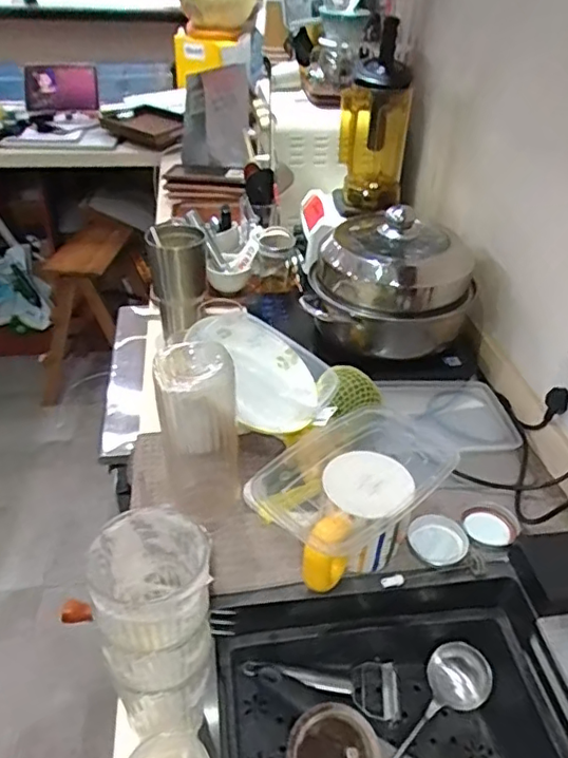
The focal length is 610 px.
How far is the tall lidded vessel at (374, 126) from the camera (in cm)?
107.5
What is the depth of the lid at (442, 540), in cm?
71.4
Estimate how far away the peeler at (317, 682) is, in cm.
67.1
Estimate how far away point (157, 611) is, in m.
0.429
